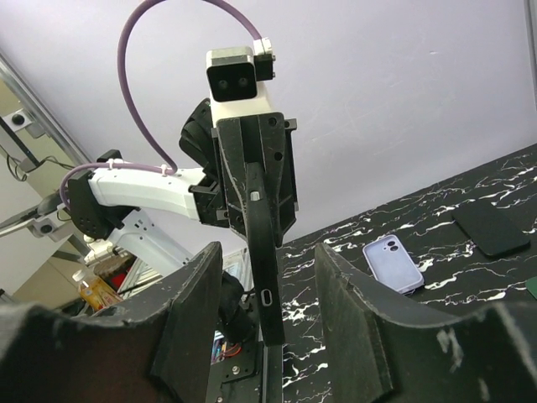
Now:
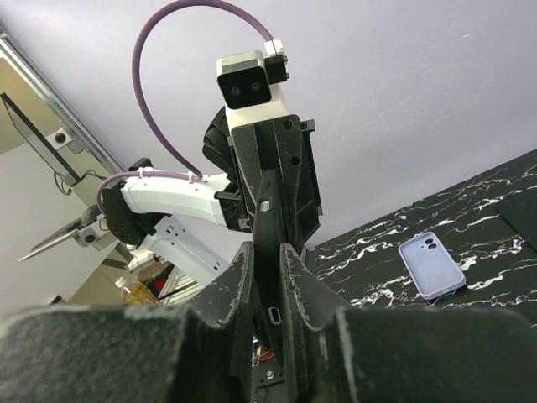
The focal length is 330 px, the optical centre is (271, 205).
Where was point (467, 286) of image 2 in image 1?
[425, 286]
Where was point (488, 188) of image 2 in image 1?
[445, 196]
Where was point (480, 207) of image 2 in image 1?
[438, 214]
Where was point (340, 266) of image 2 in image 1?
[306, 265]
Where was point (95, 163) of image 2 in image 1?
[56, 149]
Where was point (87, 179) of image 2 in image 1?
[46, 165]
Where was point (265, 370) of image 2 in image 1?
[231, 366]
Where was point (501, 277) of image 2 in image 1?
[454, 278]
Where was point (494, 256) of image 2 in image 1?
[449, 259]
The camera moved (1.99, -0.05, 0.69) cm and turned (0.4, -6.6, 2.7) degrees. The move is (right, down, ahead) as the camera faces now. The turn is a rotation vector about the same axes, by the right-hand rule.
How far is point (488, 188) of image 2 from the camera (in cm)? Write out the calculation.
Match in image 1: (445, 196)
Lens distortion: small
Without the rotation = (445, 196) rotated by (-0.4, 6.6, -2.7) degrees = (496, 188)
Parallax in x = 496 - 488 = 8 px, too small to triangulate
Depth ~ 66.9 cm
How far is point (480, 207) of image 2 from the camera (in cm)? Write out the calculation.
Match in image 1: (438, 214)
Lens distortion: small
Without the rotation = (438, 214) rotated by (-0.4, 6.6, -2.7) degrees = (489, 208)
Parallax in x = 489 - 480 = 9 px, too small to triangulate
Depth ~ 64.0 cm
